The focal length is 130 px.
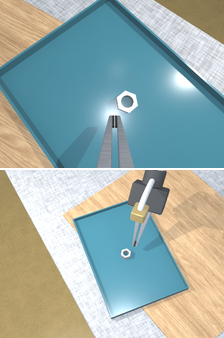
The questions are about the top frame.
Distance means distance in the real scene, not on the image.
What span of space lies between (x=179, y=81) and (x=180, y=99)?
0.028 metres

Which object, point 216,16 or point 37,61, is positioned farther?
point 216,16

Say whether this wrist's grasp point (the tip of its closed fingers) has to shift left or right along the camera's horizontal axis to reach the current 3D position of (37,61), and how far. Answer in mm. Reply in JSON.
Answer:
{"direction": "left", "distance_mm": 117}

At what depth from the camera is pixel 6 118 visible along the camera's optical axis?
176 mm

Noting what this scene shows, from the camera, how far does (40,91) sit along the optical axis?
18.3 centimetres

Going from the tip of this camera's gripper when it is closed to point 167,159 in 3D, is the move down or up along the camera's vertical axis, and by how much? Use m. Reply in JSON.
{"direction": "down", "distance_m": 0.060}

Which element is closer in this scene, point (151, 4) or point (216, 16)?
point (151, 4)

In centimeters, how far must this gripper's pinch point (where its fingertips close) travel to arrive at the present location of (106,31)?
14.0

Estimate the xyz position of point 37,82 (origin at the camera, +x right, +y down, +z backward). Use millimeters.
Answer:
(-109, -2, -187)

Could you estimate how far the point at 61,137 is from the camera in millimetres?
168

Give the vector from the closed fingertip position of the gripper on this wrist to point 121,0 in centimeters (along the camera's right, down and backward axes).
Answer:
(1.5, -19.2, -8.8)

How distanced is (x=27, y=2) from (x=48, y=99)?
0.188m

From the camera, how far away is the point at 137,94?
0.603 feet

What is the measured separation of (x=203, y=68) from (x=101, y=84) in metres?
0.164

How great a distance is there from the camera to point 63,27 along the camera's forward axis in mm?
200

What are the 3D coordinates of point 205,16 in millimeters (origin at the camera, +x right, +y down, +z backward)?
(935, -681, -1268)

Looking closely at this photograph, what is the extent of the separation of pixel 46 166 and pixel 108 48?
0.184 meters

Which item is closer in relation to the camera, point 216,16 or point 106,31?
point 106,31

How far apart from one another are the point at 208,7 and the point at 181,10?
289 mm

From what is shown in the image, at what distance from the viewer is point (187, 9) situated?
1287 millimetres

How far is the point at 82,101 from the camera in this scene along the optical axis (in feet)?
0.592

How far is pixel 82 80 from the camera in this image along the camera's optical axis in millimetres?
188

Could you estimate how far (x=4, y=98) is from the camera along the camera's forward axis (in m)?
0.183

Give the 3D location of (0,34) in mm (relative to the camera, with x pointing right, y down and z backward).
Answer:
(-185, -81, -209)

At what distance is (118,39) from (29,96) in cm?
15.9

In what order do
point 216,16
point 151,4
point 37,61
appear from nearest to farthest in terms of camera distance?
point 37,61 < point 151,4 < point 216,16

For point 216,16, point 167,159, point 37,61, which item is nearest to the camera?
point 167,159
